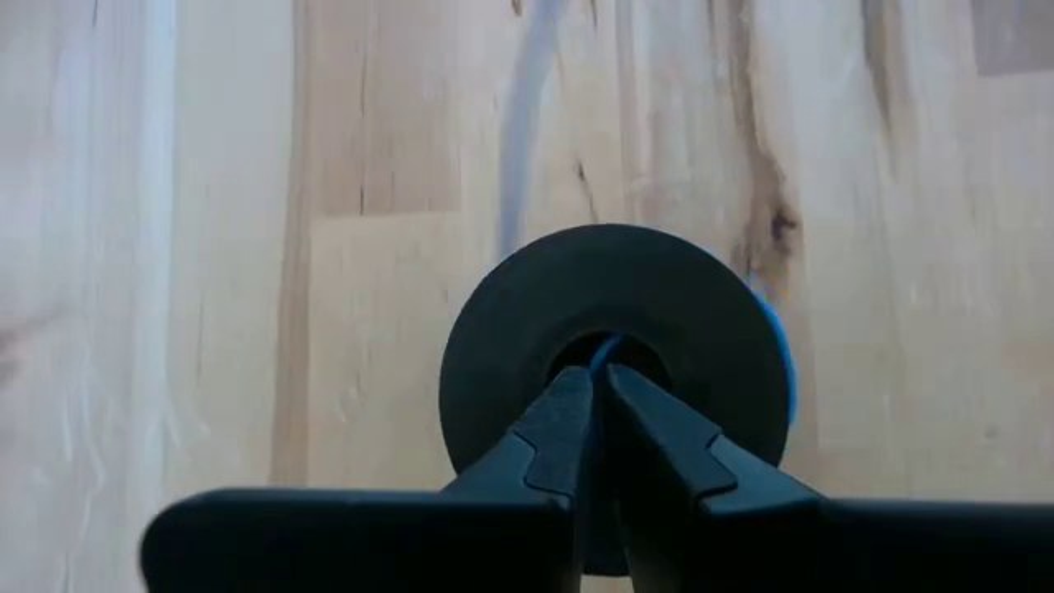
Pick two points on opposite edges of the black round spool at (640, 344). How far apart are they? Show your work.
Actual size ~ 7.2 cm
Edges: (445, 350), (777, 341)
Size in the image = sqrt((777 - 445)**2 + (350 - 341)**2) = 332 px
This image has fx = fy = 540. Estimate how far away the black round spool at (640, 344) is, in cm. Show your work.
Distance = focal length * actual size / size in the image = 540 * 7.2 / 332 = 11.7 cm
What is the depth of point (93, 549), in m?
0.138
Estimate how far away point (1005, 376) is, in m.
0.115
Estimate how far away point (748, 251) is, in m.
0.122
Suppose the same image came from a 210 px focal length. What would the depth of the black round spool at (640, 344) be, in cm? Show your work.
Distance = focal length * actual size / size in the image = 210 * 7.2 / 332 = 4.6 cm
